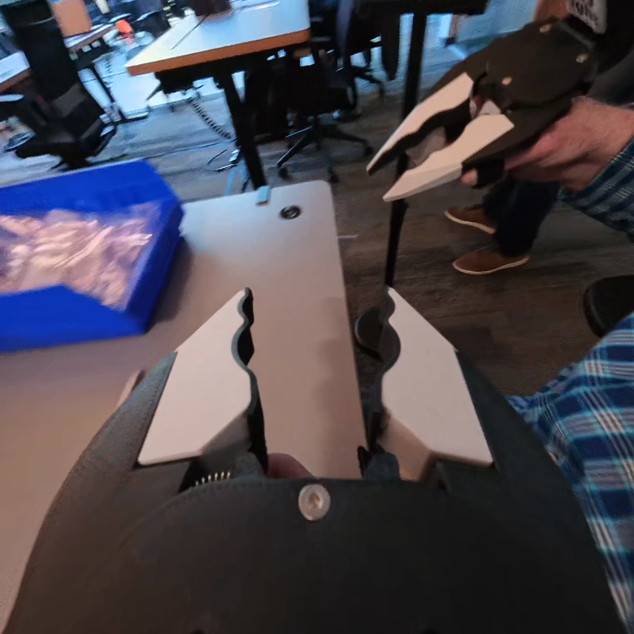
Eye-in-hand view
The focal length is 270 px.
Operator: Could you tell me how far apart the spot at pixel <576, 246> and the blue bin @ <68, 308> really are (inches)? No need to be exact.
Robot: Roughly 69 in in a straight line.
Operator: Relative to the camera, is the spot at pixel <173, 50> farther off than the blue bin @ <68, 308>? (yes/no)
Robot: yes
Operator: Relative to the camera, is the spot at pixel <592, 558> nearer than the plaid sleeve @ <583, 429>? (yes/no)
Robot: yes
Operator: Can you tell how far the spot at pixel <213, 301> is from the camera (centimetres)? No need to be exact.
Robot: Roughly 32 cm.
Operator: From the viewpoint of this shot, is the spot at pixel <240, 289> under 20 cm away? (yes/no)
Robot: no
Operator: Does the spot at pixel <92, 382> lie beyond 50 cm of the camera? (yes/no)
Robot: no
